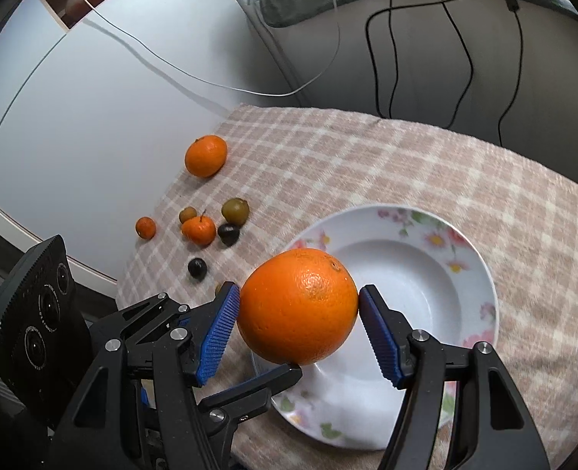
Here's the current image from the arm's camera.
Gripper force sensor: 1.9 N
[request] Is the distance from the camera to the white flowered plate at (472, 254) smaller than the distance from the camera to point (449, 365)?
[reply] no
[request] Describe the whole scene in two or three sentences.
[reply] A robot gripper is working over a table covered with a beige patterned cloth, grasping a round orange fruit above a white plate with a floral rim. Several smaller orange, brown and black round items are scattered to the left of the plate. Dark cables and a thin pale wire run across the grey surfaces behind the table.
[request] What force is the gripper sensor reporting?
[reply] The gripper force sensor reads 1.9 N.
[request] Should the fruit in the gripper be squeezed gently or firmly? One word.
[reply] Gently
[request] The big orange at (295, 304) is how far from the camera (mm)?
[reply] approximately 102 millimeters
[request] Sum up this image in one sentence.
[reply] A black gripper with blue finger pads holds an orange fruit over a floral-rimmed plate on a patterned cloth, with more small fruits lying off to the side.
